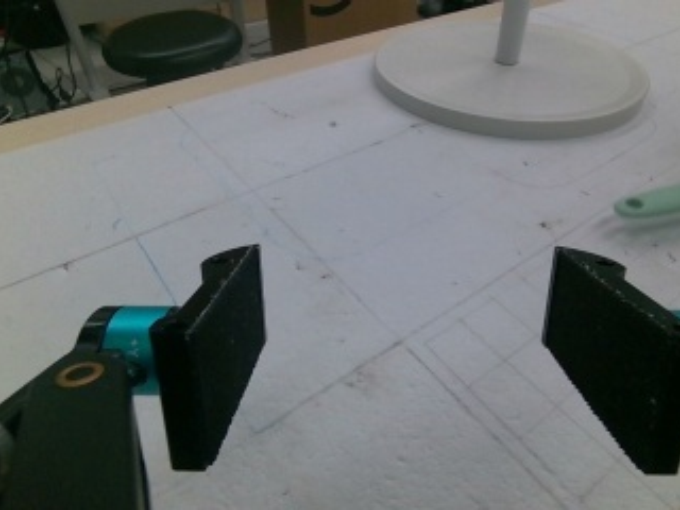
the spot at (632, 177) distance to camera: 0.262m
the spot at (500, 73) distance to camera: 0.349m
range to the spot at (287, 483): 0.145m
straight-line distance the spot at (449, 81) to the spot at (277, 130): 0.133m
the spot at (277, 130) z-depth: 0.315m
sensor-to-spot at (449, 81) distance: 0.338m
